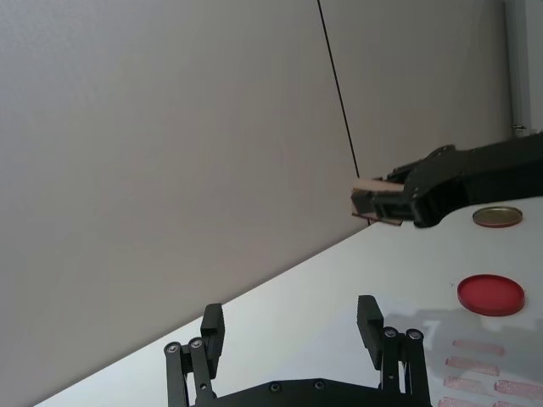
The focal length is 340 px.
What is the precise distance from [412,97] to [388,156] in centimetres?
13.0

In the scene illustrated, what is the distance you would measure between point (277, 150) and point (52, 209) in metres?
0.325

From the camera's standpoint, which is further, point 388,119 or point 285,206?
point 388,119

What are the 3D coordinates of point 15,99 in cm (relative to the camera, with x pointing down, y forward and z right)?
(-12.1, 37.8, -29.1)

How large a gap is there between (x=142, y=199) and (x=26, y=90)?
18.1 cm

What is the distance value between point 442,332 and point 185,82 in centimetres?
44.2

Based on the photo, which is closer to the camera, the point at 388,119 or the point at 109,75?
the point at 109,75

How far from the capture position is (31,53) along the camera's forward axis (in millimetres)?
378

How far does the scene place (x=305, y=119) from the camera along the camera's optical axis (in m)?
0.558

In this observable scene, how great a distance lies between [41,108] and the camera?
390mm

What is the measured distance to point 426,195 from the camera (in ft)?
0.757

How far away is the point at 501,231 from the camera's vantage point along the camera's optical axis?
0.502 meters

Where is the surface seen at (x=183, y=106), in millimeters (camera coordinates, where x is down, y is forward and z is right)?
(-137, 464, -121)

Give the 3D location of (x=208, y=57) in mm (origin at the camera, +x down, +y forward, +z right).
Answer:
(-209, 469, -88)

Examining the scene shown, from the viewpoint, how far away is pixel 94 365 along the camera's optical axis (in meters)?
0.462

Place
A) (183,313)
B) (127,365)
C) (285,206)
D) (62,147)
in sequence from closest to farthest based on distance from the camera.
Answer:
(62,147) < (127,365) < (183,313) < (285,206)

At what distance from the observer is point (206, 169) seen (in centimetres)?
49.3

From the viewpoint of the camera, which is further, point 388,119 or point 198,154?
point 388,119

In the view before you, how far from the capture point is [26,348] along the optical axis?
422mm

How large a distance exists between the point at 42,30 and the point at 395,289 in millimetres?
523

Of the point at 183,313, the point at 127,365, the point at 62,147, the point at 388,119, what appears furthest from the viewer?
the point at 388,119

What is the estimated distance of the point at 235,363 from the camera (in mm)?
377

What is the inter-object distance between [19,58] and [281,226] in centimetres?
41.3
